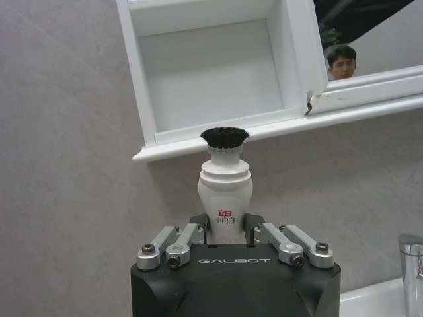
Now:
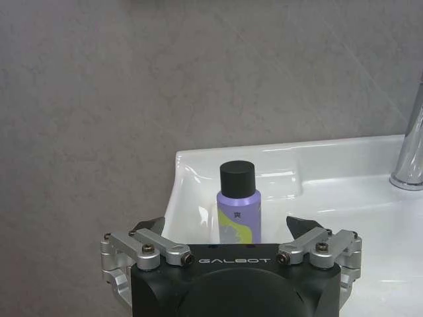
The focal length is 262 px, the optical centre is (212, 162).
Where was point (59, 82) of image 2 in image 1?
[115, 285]
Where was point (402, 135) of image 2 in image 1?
[400, 279]
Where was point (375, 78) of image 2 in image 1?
[364, 239]
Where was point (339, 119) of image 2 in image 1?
[345, 274]
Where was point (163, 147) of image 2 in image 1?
out of view
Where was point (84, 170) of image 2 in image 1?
out of view
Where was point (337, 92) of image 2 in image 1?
[338, 254]
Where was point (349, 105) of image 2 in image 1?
[350, 262]
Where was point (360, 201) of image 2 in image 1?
out of view
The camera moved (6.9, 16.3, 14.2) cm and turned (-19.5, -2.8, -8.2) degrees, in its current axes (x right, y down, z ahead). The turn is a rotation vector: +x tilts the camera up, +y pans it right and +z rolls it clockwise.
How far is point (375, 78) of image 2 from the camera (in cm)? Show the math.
Match in image 1: (364, 239)
Lens distortion: small
Without the rotation = (364, 239) rotated by (19.5, 2.8, 8.2) degrees = (367, 170)
Shift in y = 170 − 78 = 92 px
Pixels from centre = 170 − 162 = 8 px
Depth = (focal length × move down − pixels from centre × move ahead) ÷ shift = (262 × 16.3 − 8 × 14.2) ÷ 92 = (4270.6 − 113.6) ÷ 92 = 4157 ÷ 92 = 45.2 cm
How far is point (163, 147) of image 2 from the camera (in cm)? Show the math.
Match in image 1: out of view, so can't triangulate
Depth ≈ 47.6 cm
